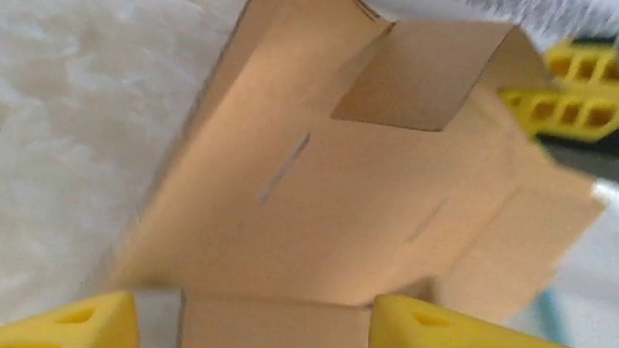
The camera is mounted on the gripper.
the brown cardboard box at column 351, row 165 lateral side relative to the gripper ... Right
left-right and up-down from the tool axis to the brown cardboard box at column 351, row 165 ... 50 mm to the right and 50 mm down
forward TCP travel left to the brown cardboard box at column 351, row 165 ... 150 mm
